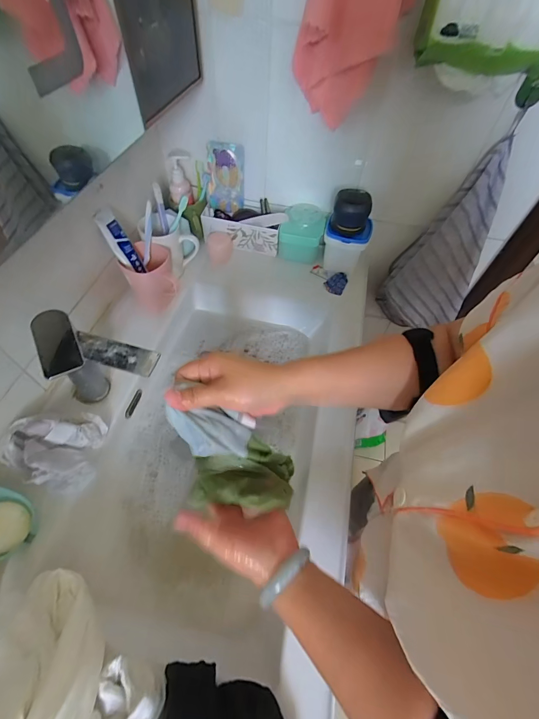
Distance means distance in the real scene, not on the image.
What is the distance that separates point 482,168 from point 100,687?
36.73 inches

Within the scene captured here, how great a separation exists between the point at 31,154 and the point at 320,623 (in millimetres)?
1088

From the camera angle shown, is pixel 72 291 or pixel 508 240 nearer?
pixel 72 291

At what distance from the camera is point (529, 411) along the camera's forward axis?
0.718ft

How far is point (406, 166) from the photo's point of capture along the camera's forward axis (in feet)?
2.122

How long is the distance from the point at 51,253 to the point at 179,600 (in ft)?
1.917

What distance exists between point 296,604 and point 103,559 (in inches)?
12.84

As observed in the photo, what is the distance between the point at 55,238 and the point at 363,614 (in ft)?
2.206

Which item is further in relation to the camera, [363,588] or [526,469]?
[363,588]

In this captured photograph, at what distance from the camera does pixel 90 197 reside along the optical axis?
0.535m

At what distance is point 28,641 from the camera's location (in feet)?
1.027

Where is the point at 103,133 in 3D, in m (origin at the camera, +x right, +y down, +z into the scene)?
(-0.371, -0.505, 0.727)

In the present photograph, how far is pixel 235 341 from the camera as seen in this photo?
0.703 metres

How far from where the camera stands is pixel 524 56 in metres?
0.439

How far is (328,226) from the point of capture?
0.689 m

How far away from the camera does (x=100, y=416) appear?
522 mm

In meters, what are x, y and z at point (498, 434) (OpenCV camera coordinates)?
(0.164, 0.054, 0.232)

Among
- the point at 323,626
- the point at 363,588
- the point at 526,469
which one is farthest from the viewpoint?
the point at 363,588

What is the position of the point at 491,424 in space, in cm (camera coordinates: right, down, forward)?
(16.3, 4.8, 23.8)

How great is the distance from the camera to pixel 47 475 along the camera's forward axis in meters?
0.449

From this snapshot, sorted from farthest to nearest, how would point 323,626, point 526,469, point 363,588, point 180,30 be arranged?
point 180,30
point 363,588
point 323,626
point 526,469

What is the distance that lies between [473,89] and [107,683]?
88.2cm

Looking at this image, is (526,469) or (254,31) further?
(254,31)
